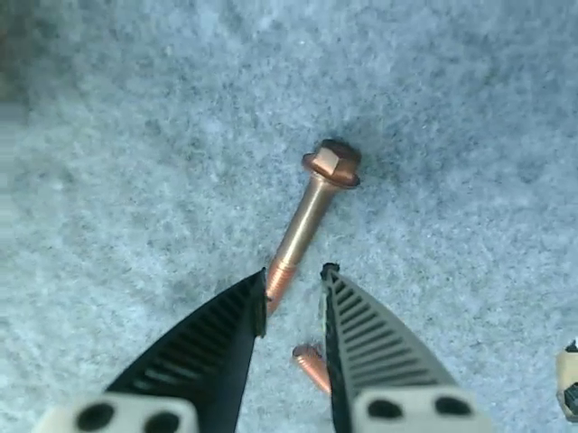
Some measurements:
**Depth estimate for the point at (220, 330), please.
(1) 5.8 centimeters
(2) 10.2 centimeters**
(2)

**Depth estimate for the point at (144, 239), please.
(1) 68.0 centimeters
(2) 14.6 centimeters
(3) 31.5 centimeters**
(2)

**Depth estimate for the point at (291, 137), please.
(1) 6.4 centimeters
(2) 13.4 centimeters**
(2)

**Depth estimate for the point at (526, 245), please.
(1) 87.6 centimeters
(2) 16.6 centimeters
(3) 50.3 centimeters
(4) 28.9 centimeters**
(2)

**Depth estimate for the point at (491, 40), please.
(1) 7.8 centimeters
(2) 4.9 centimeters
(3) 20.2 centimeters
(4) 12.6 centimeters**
(4)

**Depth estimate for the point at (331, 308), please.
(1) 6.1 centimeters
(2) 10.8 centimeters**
(2)

